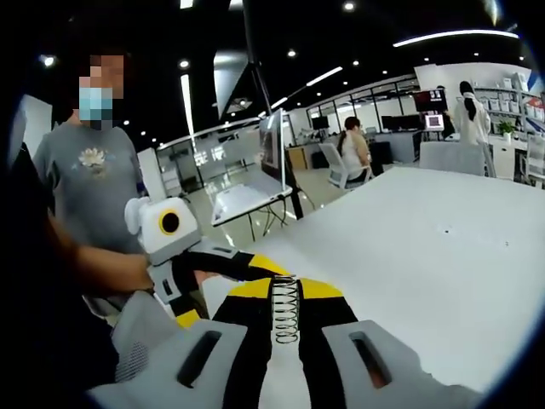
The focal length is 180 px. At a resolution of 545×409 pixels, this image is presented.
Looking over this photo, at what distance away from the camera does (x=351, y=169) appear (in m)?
2.007

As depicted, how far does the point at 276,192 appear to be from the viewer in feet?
1.844

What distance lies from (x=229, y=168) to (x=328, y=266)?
193.11 inches

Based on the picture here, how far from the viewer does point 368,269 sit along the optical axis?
13.67 inches

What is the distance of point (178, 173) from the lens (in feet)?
15.350

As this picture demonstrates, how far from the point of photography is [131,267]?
0.687 ft

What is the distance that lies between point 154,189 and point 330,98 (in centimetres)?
585.1

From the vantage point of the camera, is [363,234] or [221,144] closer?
[363,234]

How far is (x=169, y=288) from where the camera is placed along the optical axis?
14.0 cm

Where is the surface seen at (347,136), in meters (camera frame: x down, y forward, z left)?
(-0.776, 2.010, -0.834)

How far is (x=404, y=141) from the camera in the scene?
3.716m

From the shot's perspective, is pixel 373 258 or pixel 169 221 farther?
pixel 373 258

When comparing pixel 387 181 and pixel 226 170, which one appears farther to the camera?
pixel 226 170

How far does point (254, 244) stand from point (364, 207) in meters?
0.431

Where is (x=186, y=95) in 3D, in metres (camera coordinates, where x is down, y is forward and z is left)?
(-2.251, 3.038, 2.027)

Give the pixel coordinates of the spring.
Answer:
[286,311]

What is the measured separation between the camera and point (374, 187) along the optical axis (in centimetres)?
79.4

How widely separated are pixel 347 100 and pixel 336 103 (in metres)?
0.381
